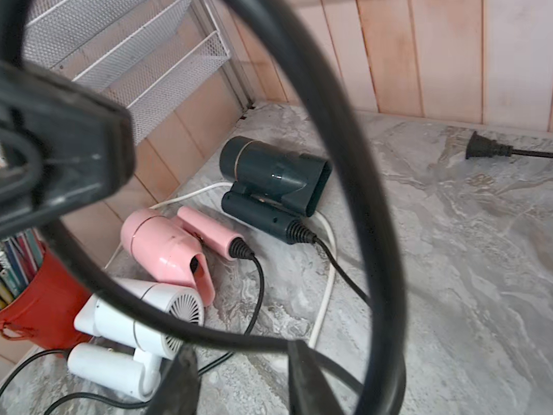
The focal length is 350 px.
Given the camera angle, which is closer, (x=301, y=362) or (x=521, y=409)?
(x=301, y=362)

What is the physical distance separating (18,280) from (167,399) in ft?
1.320

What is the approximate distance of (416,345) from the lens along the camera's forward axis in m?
0.319

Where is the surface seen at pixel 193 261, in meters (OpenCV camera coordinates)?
(-0.104, 0.059, 0.425)

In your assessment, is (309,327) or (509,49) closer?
(309,327)

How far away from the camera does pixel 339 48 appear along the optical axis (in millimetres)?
532

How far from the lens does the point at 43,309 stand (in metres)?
0.401

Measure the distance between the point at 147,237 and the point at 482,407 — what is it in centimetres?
36.6

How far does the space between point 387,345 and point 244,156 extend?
421 mm

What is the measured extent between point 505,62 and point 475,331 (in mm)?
279

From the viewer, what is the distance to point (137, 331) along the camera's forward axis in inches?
14.38

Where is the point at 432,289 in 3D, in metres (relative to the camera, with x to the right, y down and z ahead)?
(0.139, 0.067, 0.341)

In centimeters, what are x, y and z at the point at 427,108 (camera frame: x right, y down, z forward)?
(21.2, -13.4, 50.4)

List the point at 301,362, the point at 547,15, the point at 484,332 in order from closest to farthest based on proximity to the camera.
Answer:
the point at 301,362
the point at 484,332
the point at 547,15

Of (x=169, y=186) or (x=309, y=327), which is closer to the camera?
(x=309, y=327)

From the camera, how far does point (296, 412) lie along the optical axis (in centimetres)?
7.4

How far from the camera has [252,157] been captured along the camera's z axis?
0.465 m

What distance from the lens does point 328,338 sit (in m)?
0.351

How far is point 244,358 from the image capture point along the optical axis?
1.211ft

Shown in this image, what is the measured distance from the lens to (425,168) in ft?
1.395

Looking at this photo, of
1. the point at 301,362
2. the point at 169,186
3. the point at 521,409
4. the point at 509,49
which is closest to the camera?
the point at 301,362

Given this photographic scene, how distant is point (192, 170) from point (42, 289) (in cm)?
33.1

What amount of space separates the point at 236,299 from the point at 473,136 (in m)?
0.320
